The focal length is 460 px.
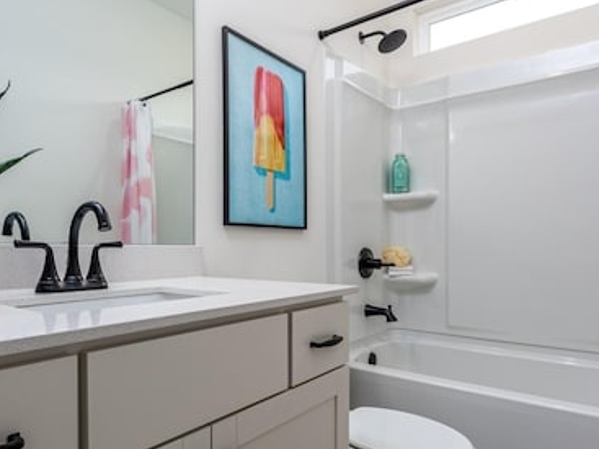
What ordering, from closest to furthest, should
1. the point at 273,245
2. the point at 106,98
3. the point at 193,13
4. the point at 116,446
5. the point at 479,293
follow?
the point at 116,446 → the point at 106,98 → the point at 193,13 → the point at 273,245 → the point at 479,293

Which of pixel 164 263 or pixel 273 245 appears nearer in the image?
pixel 164 263

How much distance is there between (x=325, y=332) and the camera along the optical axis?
3.37ft

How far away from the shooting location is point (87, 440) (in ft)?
1.78

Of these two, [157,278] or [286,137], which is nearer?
[157,278]

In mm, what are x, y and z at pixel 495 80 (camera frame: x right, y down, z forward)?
(937, -686, 2333)

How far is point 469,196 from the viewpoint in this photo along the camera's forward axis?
239cm

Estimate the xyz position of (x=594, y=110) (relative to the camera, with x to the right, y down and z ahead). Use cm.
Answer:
(128, -49, 212)

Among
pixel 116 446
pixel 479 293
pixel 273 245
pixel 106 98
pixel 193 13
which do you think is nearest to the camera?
pixel 116 446

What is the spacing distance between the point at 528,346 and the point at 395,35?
1.56 meters

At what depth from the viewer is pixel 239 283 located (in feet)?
4.02

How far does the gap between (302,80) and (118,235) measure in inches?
41.7

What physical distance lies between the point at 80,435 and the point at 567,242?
2.18m

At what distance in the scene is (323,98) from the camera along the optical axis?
2067mm

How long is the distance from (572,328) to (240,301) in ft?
6.16

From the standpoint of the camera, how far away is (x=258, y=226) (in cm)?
164

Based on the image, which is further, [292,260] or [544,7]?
[544,7]

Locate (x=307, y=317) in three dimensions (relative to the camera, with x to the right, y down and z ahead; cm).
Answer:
(1, 20, 96)

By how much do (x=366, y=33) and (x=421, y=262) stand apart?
1217 millimetres

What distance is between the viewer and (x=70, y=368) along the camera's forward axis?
1.75 feet

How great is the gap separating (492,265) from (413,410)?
90 cm

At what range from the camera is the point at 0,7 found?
0.99 m

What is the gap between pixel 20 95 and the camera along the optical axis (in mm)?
1015
